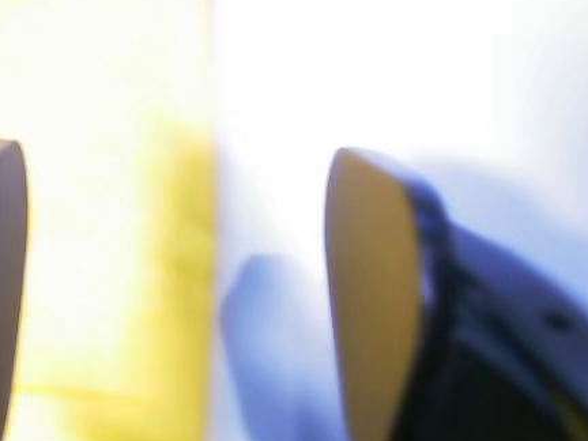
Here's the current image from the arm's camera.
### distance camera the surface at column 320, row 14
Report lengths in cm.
17.5

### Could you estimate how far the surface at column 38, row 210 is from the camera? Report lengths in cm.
19.7

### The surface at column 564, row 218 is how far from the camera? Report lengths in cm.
15.9

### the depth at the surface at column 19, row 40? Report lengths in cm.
19.9

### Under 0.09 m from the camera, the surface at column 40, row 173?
No.

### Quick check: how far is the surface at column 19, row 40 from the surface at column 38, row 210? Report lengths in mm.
47

